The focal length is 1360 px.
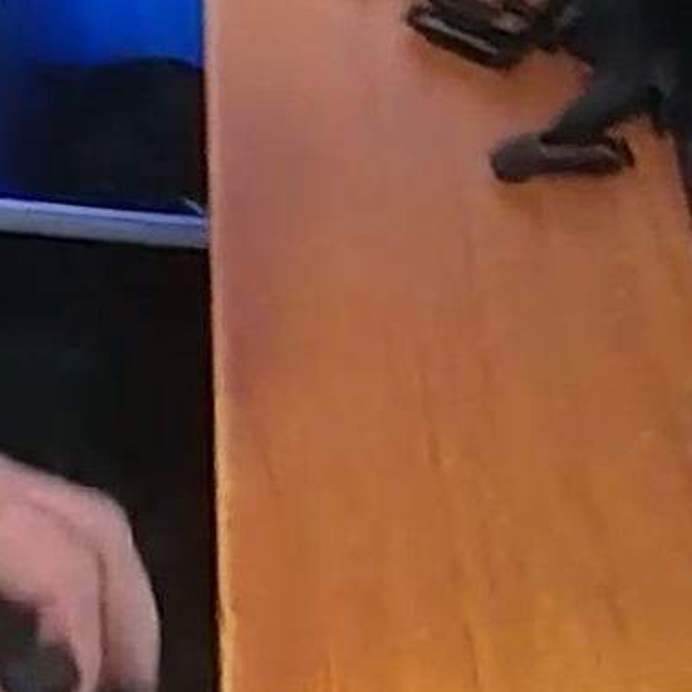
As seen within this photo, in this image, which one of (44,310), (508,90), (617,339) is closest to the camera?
(617,339)

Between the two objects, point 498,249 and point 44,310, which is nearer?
point 498,249

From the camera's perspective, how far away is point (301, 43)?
591 mm

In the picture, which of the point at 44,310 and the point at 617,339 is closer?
the point at 617,339

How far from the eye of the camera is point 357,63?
579mm

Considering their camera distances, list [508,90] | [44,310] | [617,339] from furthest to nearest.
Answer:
[44,310] > [508,90] > [617,339]

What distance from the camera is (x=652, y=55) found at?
55.3cm

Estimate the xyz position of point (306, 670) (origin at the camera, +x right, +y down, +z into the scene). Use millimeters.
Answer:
(-11, 96, 405)

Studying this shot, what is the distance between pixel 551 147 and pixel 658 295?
8.6cm

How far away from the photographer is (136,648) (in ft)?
1.277

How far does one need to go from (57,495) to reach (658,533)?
186mm

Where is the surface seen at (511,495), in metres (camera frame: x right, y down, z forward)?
(0.054, 0.048, 0.438)

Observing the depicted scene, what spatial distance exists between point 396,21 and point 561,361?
19.1 cm

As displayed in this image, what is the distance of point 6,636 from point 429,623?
127 millimetres

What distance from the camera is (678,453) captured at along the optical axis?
1.466 ft

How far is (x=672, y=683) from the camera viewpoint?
0.400 metres

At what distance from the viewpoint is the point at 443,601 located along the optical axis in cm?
42.0

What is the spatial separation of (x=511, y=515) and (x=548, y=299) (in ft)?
0.300

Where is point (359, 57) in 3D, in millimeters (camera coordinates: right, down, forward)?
(6, -124, 581)

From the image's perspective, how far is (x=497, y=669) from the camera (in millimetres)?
408

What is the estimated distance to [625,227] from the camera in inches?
19.87

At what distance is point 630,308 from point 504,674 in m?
0.143
